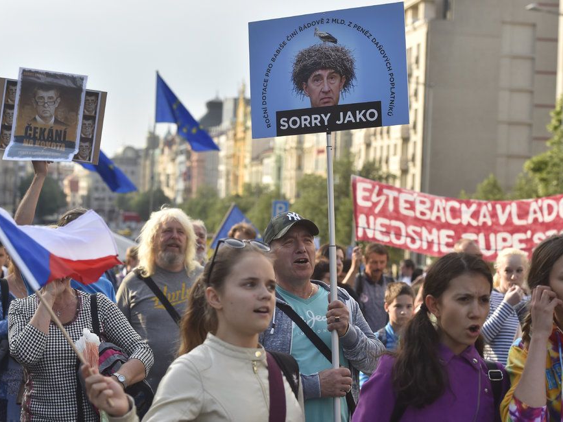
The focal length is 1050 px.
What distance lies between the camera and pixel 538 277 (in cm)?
452

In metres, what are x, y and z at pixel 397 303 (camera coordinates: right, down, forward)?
(0.92, 0.73, 8.30)

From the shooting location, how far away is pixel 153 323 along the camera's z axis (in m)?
7.15

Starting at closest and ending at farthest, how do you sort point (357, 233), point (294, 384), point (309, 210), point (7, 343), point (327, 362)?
point (294, 384), point (327, 362), point (7, 343), point (357, 233), point (309, 210)

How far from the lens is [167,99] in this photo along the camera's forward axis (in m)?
21.6

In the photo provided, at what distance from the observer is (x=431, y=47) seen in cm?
6906

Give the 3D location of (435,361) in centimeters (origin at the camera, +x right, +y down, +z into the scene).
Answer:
(62, 60, 420)

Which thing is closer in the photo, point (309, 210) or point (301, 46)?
point (301, 46)

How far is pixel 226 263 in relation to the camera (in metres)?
4.09

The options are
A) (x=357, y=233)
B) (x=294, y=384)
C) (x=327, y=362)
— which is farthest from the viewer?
(x=357, y=233)

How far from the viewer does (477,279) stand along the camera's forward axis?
14.2 feet

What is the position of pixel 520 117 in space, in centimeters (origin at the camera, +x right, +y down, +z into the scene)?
(1566, -616, 6865)

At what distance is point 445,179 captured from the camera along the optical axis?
68.6 metres

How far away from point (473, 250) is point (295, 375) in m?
5.17

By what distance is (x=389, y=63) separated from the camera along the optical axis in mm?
5723

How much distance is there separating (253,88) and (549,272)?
82.7 inches

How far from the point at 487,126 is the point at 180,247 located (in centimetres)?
6405

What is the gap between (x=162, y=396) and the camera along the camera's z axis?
3790 millimetres

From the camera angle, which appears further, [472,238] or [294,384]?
[472,238]

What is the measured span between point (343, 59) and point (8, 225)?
2.18m

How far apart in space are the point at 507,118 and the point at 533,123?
5.56 ft

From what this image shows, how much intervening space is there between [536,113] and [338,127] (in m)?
65.0

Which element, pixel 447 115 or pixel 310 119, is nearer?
pixel 310 119
